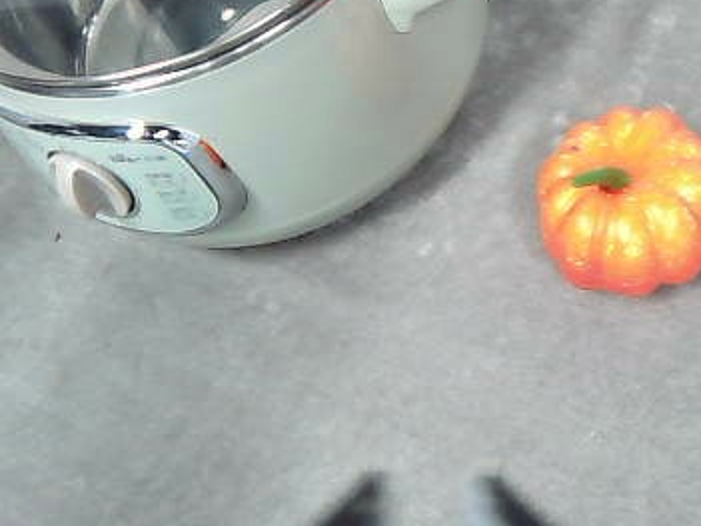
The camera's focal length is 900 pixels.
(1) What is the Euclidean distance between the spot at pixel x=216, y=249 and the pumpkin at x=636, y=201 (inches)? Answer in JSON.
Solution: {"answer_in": 8.9}
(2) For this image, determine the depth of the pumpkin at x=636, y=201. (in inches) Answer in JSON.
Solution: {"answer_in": 14.2}
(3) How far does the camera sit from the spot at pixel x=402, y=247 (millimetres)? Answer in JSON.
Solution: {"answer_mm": 448}
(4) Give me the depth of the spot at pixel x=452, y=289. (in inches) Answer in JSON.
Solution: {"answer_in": 16.8}
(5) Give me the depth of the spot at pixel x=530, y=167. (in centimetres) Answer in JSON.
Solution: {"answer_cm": 44.8}
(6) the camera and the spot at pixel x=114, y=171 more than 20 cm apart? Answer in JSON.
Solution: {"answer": true}
